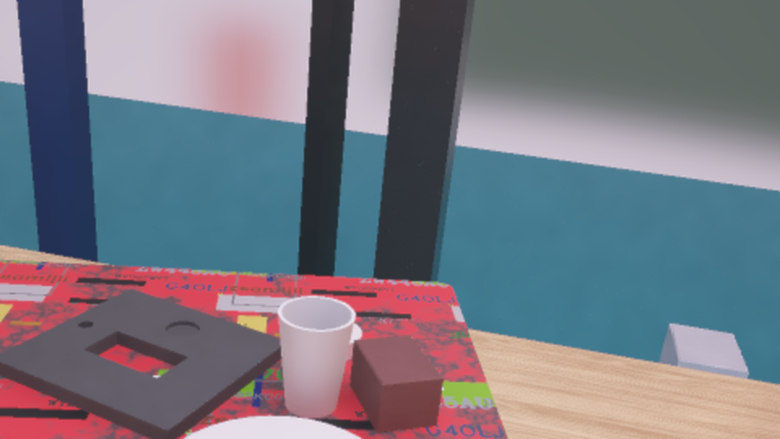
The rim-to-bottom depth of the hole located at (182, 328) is 5 mm.
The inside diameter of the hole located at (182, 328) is 35 mm.
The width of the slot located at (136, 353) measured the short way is 48 mm.
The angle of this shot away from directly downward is 70°.
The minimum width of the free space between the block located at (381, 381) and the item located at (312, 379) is 16 mm.
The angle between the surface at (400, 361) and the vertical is 90°.
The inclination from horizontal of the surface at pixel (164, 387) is 0°.
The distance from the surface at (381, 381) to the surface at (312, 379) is 62 mm.
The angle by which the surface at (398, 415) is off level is 90°.
